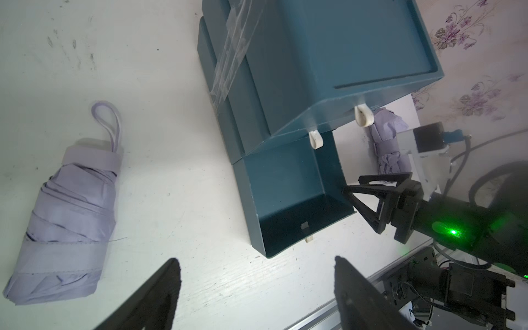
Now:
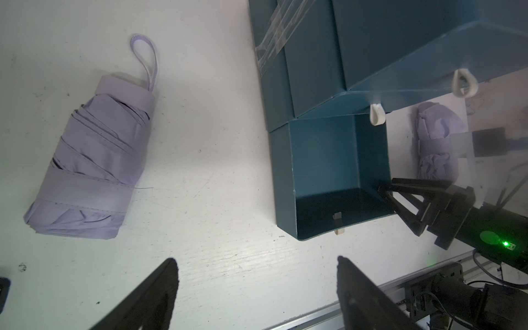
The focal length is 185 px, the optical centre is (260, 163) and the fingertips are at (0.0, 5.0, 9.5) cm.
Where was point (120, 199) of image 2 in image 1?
[95, 256]
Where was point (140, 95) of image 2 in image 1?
[105, 158]
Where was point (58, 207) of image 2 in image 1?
[35, 277]
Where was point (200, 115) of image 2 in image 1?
[165, 162]
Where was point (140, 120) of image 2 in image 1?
[107, 179]
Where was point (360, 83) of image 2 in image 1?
[280, 130]
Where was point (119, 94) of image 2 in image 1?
[84, 160]
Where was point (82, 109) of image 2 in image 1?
[50, 182]
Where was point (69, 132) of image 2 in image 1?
[40, 206]
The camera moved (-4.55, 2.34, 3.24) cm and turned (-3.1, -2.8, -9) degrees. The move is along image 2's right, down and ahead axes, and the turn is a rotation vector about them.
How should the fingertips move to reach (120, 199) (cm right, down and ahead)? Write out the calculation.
Same point in image 1: (95, 256)
Lens distortion: small
Without the rotation = (95, 256) rotated by (3.1, 2.8, 9) degrees = (103, 216)
Disparity in x = 103 - 120 = -17 px
Pixels from centre = 103 - 260 = -157 px
Depth = (focal length · move right - pixels from centre · move ahead) / disparity = (185 · (-4.55) - (-157) · 3.24) / (-17) = (-841.75 - (-508.68)) / (-17) = -333.07 / (-17) = 19.6 cm
Right of the camera = (x - centre x) · depth / focal length = (120 - 260) · 19.6 / 185 = -14.8 cm
Down from the camera = (y - centre y) · depth / focal length = (199 - 163) · 19.6 / 185 = 3.8 cm
Offset = (right, down, depth) - fingertips = (-14.8, 3.8, 19.6) - (0.0, 5.0, 9.5) = (-14.8, -1.2, 10.1) cm
Between the fingers? no
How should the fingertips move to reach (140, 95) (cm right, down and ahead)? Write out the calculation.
Same point in image 1: (105, 158)
Lens distortion: small, but non-square pixels can throw off triangulation
Depth by eye ≈ 21.3 cm
Right of the camera ≈ -13.8 cm
Down from the camera ≈ -7.3 cm
Offset = (right, down, depth) - fingertips = (-13.8, -7.3, 21.3) - (0.0, 5.0, 9.5) = (-13.8, -12.3, 11.8) cm
Between the fingers? no
